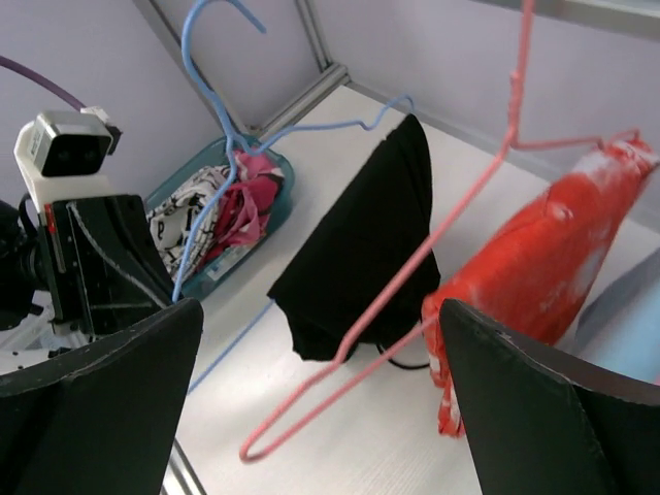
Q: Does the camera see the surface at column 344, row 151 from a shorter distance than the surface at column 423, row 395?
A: no
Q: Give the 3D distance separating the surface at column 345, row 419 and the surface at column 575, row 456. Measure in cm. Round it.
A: around 52 centimetres
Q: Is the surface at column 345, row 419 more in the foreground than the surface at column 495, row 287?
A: no
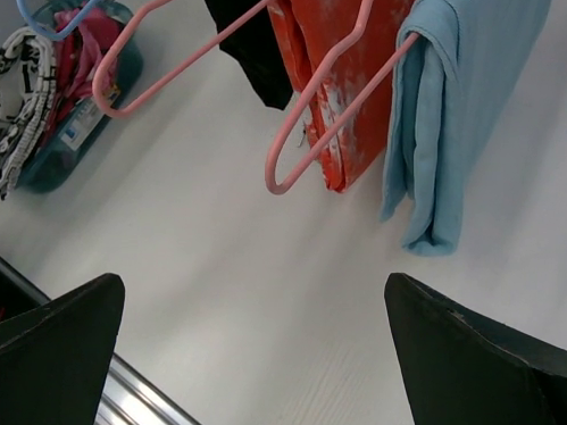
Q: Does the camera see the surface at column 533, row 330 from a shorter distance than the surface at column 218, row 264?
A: yes
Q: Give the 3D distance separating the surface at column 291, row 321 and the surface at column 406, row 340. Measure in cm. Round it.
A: around 39 centimetres
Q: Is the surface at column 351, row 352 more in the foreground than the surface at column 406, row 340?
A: no
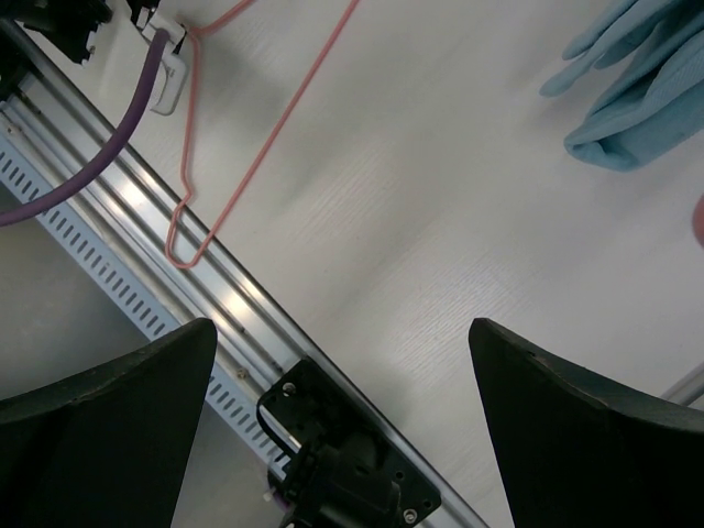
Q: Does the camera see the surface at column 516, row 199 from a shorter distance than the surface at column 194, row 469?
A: yes
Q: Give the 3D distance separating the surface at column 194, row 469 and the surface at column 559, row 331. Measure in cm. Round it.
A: around 40 centimetres
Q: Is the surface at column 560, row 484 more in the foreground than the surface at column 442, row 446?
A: yes
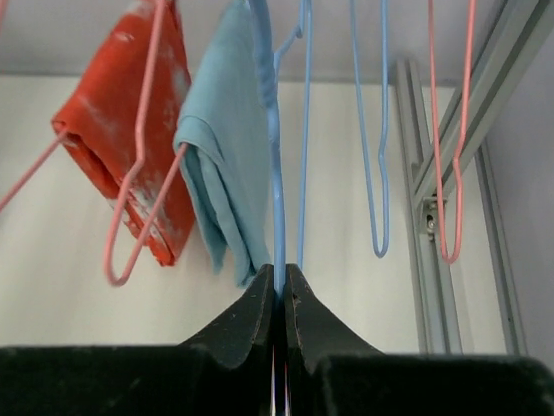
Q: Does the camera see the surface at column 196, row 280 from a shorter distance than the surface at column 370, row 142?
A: yes
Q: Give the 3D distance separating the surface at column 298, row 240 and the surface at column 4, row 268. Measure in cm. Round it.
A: around 46 centimetres
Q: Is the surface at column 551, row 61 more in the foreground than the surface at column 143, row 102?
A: no
